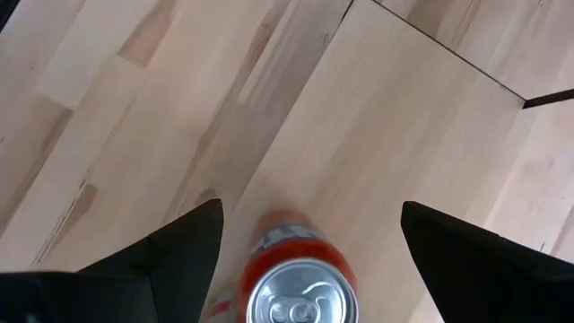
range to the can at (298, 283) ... 14 cm.
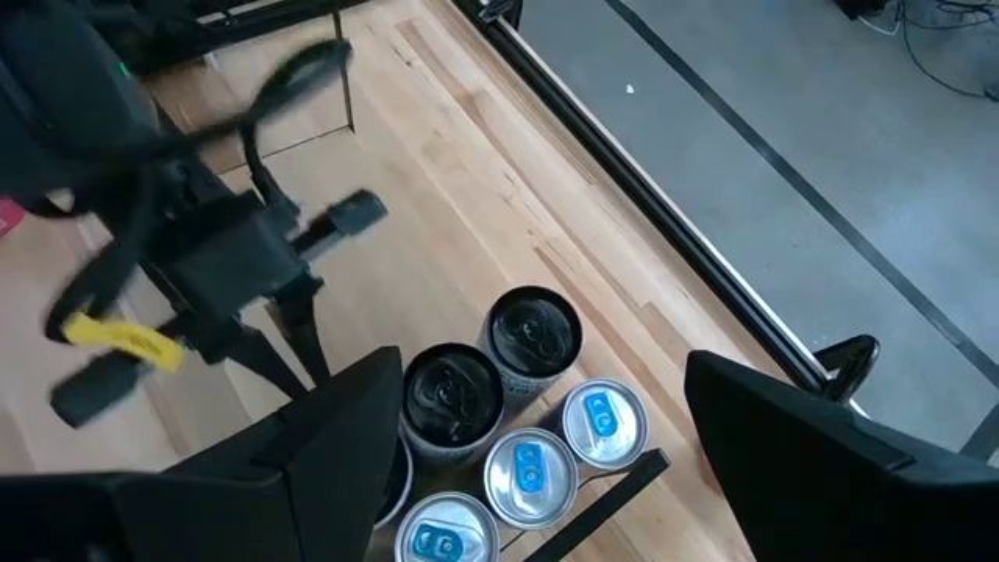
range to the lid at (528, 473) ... 27 cm.
